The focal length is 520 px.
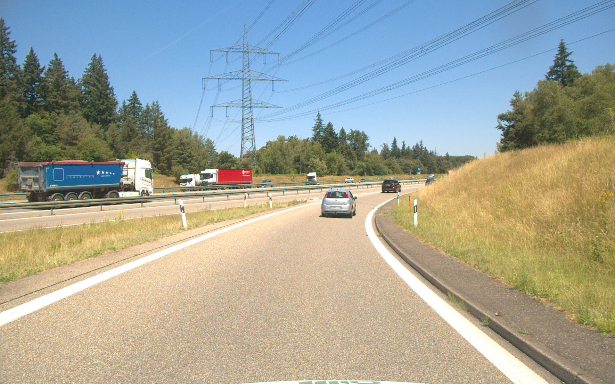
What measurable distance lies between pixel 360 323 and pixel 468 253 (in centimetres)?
552

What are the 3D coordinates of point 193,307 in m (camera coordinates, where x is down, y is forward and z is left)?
(1.48, 6.78, 1.56)

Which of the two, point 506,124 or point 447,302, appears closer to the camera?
point 447,302

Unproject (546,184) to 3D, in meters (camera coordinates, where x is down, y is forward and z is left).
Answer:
(-0.15, 17.57, -7.95)

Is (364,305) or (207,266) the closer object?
(364,305)

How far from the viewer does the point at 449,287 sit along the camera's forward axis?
8283mm

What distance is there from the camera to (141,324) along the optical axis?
5.84 meters

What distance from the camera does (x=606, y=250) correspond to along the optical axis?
9213 millimetres

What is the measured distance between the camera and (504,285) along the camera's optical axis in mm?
8129

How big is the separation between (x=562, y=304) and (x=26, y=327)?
637 centimetres

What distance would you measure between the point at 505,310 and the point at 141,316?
4505 millimetres

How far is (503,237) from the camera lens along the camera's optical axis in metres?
12.5

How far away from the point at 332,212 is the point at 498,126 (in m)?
60.7

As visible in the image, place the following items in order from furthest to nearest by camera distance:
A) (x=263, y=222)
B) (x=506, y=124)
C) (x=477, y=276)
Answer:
(x=506, y=124)
(x=263, y=222)
(x=477, y=276)

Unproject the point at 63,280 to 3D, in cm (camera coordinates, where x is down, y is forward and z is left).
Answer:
(141, 834, 402)

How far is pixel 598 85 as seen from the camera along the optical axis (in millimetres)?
63270

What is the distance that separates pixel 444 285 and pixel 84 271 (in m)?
6.29

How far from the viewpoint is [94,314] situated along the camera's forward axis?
6.26 m

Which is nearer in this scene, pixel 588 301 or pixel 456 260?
pixel 588 301

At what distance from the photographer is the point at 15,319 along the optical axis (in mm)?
5944

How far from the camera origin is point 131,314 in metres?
6.27

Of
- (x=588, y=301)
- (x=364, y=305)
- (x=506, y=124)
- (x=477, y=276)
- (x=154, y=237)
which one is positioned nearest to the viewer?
(x=588, y=301)

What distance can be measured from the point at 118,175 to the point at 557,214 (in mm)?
39672
